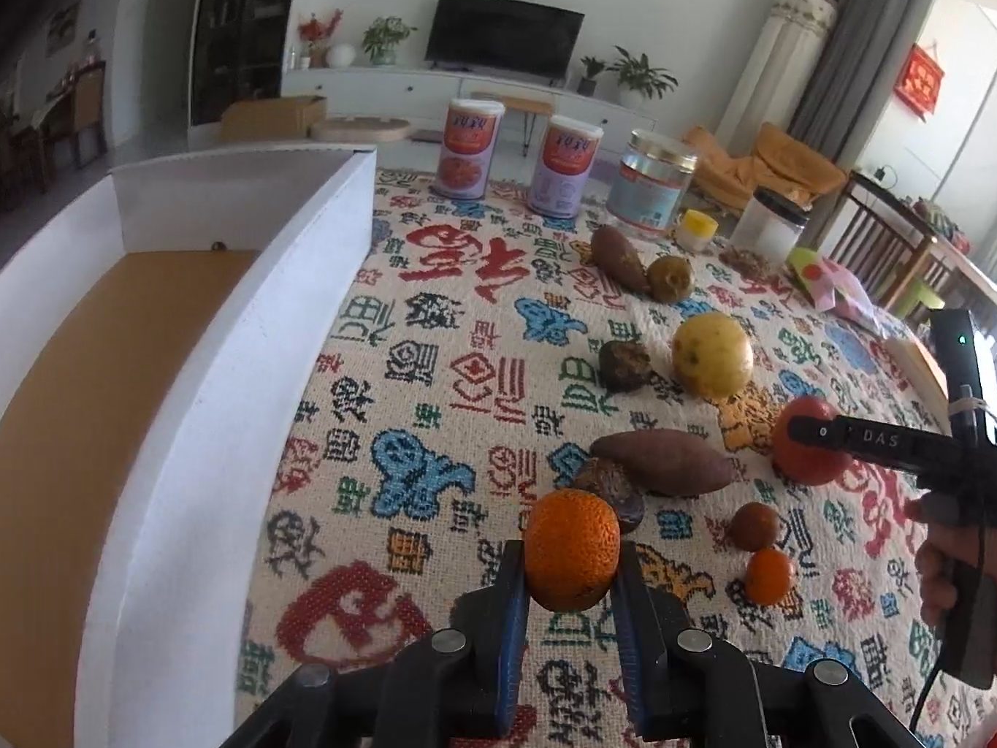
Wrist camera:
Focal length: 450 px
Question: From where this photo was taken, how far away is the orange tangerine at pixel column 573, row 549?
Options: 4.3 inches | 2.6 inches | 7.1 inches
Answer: 4.3 inches

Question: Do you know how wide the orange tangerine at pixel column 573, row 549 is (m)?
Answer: 0.024 meters

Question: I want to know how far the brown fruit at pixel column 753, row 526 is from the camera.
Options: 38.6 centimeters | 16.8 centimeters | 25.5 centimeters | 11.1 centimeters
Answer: 25.5 centimeters

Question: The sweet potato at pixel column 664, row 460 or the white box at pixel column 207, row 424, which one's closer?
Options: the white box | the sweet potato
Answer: the white box

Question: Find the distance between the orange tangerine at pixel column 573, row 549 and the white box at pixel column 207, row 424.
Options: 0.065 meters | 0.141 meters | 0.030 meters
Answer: 0.141 meters

